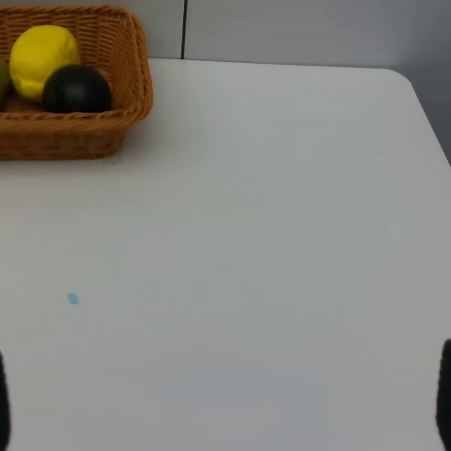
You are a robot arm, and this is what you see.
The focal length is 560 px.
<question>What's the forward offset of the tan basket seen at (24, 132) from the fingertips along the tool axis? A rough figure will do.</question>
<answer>About 38 centimetres.</answer>
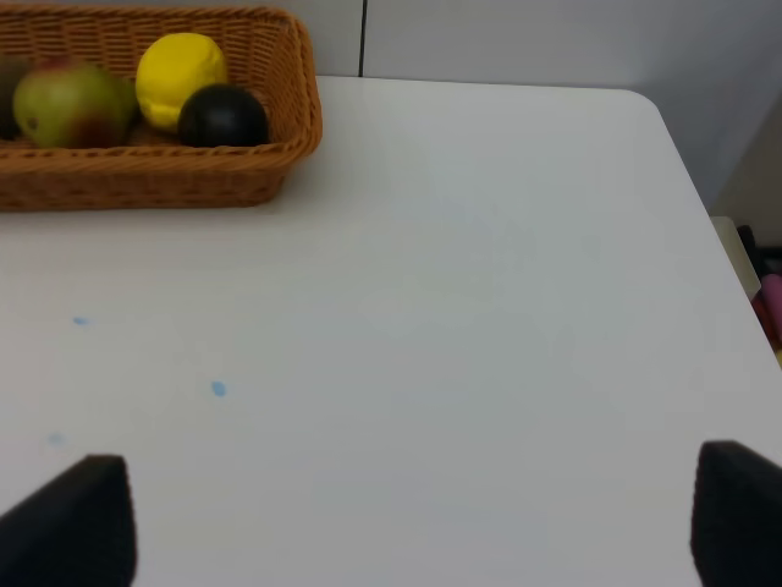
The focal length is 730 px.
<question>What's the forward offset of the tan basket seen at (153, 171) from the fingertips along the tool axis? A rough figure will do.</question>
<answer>About 37 centimetres.</answer>
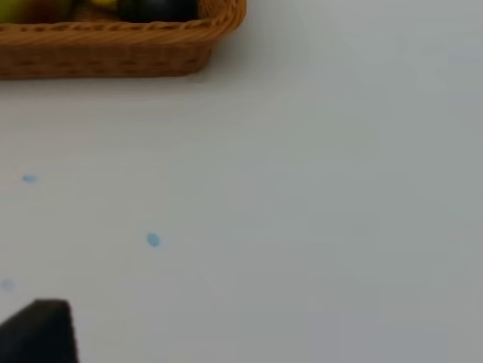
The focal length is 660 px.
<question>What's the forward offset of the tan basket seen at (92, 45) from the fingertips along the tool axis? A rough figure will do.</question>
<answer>About 38 centimetres.</answer>
